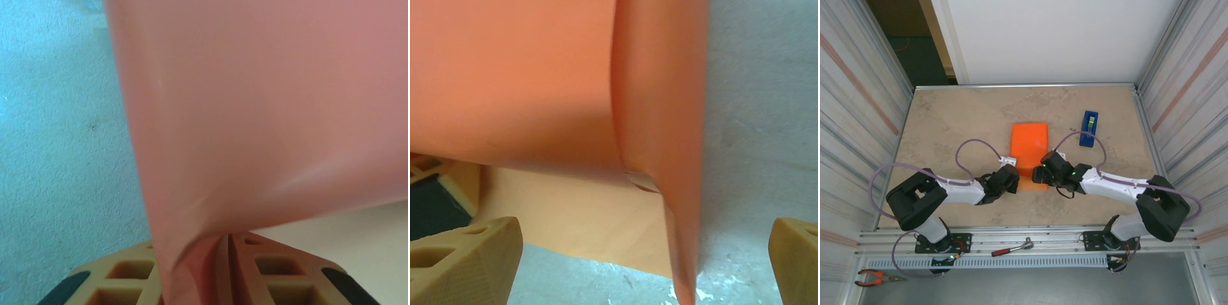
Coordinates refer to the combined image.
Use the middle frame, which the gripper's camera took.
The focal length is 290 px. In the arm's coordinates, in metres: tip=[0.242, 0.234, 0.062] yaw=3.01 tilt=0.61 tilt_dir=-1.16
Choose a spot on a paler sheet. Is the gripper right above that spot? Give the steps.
Paler sheet: pixel (571, 217)
Going straight down, the gripper lands at: (681, 202)
Offset right in the picture ≈ -0.061 m
Offset up in the picture ≈ -0.013 m
Picture right, in the arm's axes = (cos(yaw), sin(yaw)) = (cos(3.01), sin(3.01)) = (-0.991, 0.131)
Picture up, in the arm's axes = (-sin(yaw), cos(yaw)) = (-0.131, -0.991)
Move = offset right × picture right + offset up × picture up = -0.061 × (-0.991, 0.131) + (-0.013) × (-0.131, -0.991) = (0.062, 0.005) m
Target = tip + move = (0.242, 0.234) + (0.062, 0.005) = (0.304, 0.239) m
Length of the move = √(0.062² + 0.005²) = 0.062 m
Lined up (within 0.02 m)? 0.062 ≥ 0.02, so no
